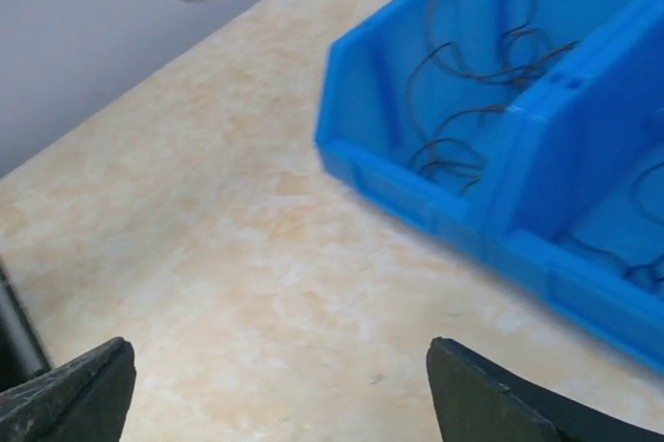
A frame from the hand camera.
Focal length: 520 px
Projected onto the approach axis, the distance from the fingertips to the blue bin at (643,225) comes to 0.15 meters.
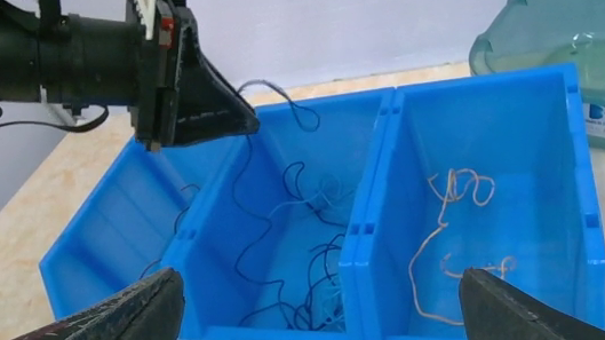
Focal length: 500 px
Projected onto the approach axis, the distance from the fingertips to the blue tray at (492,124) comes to 0.27 meters.
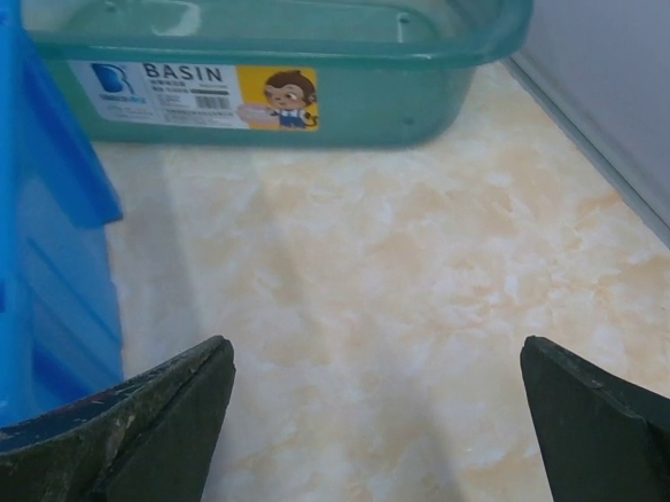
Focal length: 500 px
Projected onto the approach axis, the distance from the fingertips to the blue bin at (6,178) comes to 0.03 meters.
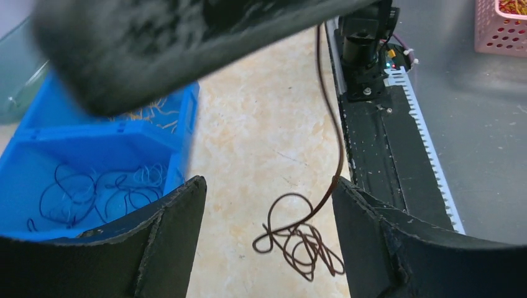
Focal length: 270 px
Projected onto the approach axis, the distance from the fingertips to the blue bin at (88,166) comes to 0.18 meters.
